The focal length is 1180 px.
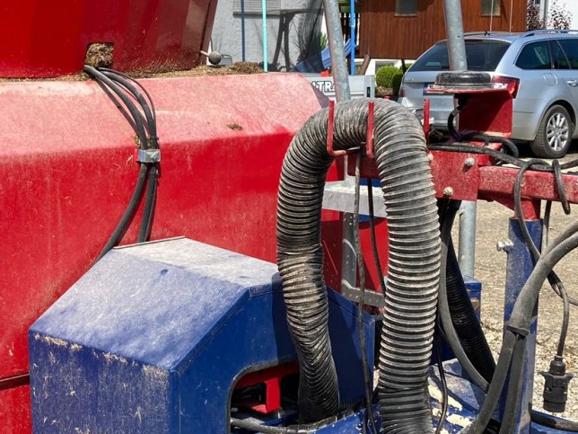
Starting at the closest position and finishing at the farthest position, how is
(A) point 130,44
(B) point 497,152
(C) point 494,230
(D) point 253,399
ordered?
(B) point 497,152 → (D) point 253,399 → (A) point 130,44 → (C) point 494,230

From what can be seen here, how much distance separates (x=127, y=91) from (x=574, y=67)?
12.3m

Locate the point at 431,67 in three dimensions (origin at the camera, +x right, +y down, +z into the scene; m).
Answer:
(1.69, -1.79, 14.50)

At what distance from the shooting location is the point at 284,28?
19.5 ft

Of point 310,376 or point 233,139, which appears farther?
point 233,139

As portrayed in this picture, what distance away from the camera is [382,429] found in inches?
107

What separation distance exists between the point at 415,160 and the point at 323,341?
568 mm

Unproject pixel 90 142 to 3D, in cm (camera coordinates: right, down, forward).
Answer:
(-56, -21, 330)

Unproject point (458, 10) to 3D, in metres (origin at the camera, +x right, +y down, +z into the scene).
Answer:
(0.38, -0.47, 2.78)

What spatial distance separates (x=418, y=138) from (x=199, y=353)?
0.72 meters

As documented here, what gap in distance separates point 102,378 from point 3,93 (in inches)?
35.2

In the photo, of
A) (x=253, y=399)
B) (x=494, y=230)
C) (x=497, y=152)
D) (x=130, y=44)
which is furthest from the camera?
(x=494, y=230)

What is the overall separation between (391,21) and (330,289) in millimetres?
19603

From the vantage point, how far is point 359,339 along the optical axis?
3.14 metres

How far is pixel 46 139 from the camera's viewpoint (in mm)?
3217

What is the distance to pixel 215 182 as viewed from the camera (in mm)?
3624

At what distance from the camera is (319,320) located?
2813 mm

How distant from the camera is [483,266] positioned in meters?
8.33

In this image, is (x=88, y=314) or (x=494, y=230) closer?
(x=88, y=314)

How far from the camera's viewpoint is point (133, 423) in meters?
2.81

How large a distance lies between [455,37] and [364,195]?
92 centimetres

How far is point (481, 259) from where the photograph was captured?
28.0ft
